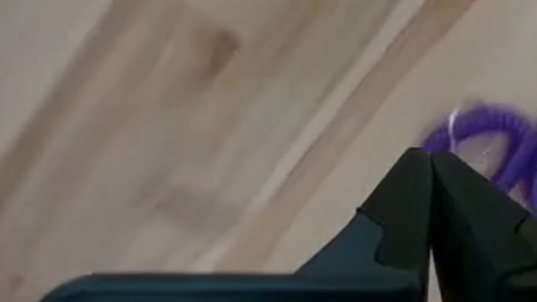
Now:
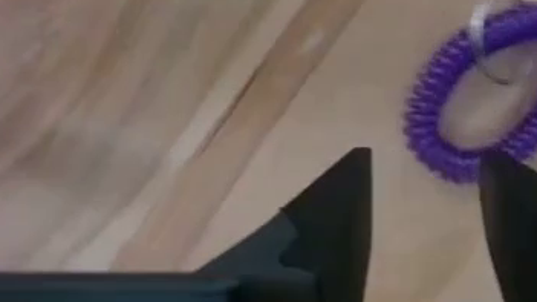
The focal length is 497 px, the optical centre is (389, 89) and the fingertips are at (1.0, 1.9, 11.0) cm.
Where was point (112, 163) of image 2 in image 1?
[215, 207]
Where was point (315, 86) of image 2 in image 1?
[347, 158]
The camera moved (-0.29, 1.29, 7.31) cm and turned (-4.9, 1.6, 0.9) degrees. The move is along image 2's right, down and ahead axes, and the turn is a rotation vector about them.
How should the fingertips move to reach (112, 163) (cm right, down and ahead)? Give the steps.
Match in image 1: (215, 207)
Lens distortion: small
Without the rotation = (215, 207) rotated by (4.9, -1.6, -0.9) degrees = (204, 167)
Parallax in x = 204 - 112 = 92 px
Pixels from centre = 204 - 389 = -185 px
Depth = (focal length · move right - pixels from centre · move ahead) / parallax = (497 · (-0.29) - (-185) · 7.31) / 92 = (-144.13 - (-1352.35)) / 92 = 1208.22 / 92 = 13.1 cm
Right of the camera = (x - centre x) · depth / focal length = (112 - 389) · 13.1 / 497 = -7.3 cm
Down from the camera = (y - centre y) · depth / focal length = (163 - 89) · 13.1 / 497 = 2.0 cm
From the fingertips = (right, down, depth) - fingertips = (-7.3, 2.0, 13.1) - (1.0, 1.9, 11.0) = (-8.3, 0.1, 2.1) cm
Between the fingers? no
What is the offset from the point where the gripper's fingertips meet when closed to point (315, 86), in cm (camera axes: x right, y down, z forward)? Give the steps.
Match in image 1: (347, 158)
Lens distortion: small
Without the rotation = (347, 158) rotated by (4.9, -1.6, -0.9) degrees = (334, 116)
Parallax in y = 116 - 86 = 30 px
Pixels from centre = 116 - 89 = 27 px
Depth = (focal length · move down - pixels from centre · move ahead) / parallax = (497 · 1.29 - 27 · 7.31) / 30 = (641.13 - 197.37) / 30 = 443.76 / 30 = 14.8 cm
Right of the camera = (x - centre x) · depth / focal length = (315 - 389) · 14.8 / 497 = -2.2 cm
Down from the camera = (y - centre y) · depth / focal length = (86 - 89) · 14.8 / 497 = -0.1 cm
From the fingertips = (right, down, depth) - fingertips = (-2.2, -0.1, 14.8) - (1.0, 1.9, 11.0) = (-3.2, -2.0, 3.8) cm
Between the fingers? no
